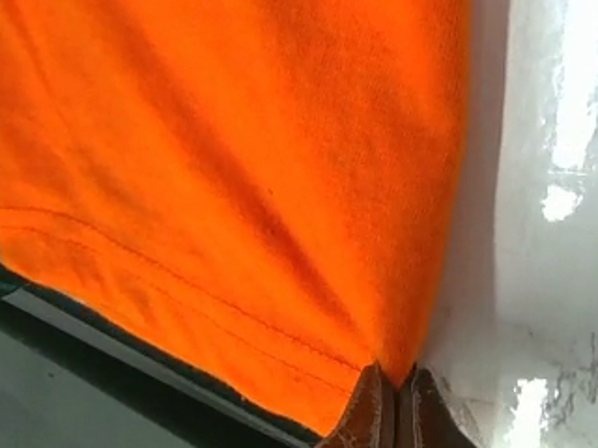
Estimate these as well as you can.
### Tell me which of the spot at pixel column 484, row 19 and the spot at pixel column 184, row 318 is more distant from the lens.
spot at pixel column 184, row 318

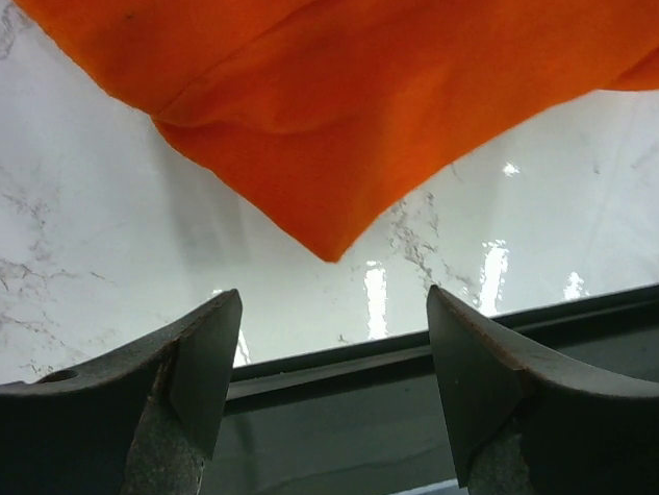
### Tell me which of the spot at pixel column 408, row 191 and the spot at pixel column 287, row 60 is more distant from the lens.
spot at pixel column 408, row 191

